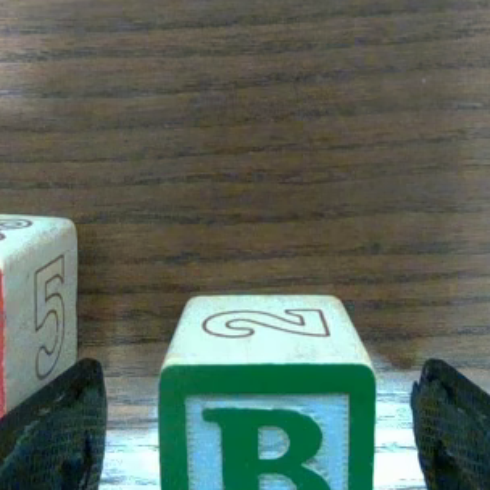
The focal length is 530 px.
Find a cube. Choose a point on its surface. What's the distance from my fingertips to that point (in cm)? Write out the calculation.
Where the fingertips would meet: pixel (249, 390), depth ≈ 9.5 cm
Cube: pixel (268, 384), depth ≈ 7.0 cm
Forward = object depth - fingertip depth = 7.0 - 9.5 = -2.5 cm
Right of the fingertips ≈ 0.3 cm
Down from the fingertips ≈ -1.0 cm
Total distance = √(forward² + right² + down²) = √((-2.5)² + 0.3² + (-1.0)²) = 2.7 cm
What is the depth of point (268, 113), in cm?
9.7
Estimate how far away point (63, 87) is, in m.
0.097
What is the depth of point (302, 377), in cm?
7.0
